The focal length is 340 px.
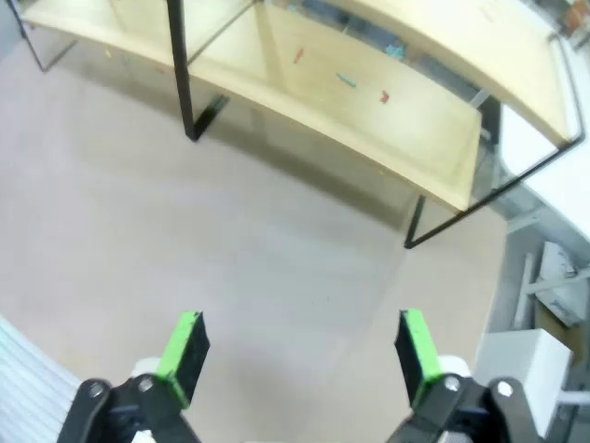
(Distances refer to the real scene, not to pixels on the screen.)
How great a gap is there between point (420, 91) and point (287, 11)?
237mm

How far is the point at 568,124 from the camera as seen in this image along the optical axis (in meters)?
0.232

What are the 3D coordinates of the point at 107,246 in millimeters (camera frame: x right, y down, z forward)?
(-285, 37, 459)

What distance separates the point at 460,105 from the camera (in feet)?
1.485

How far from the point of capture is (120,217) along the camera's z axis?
476 mm

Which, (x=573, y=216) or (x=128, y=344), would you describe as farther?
(x=573, y=216)

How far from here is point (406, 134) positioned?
0.412m

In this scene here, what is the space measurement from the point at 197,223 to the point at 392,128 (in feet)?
1.020

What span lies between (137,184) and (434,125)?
1.492 feet

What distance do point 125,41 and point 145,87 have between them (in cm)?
16.9

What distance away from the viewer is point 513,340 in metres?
1.140

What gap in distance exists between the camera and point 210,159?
52.9 centimetres

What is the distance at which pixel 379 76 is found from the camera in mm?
436

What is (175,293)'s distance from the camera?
0.458 meters

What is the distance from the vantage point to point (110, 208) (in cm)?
47.7

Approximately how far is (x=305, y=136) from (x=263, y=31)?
7.88 inches

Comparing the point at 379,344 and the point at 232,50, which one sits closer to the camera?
the point at 232,50

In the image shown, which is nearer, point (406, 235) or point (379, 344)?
point (379, 344)

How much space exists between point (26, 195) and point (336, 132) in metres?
0.523

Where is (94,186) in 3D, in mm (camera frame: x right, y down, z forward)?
(-326, -57, 482)

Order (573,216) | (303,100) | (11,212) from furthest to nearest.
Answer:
(573,216)
(11,212)
(303,100)

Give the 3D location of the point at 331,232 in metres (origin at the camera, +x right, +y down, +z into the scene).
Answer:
(0.057, 0.017, 0.527)

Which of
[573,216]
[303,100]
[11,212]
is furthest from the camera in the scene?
[573,216]
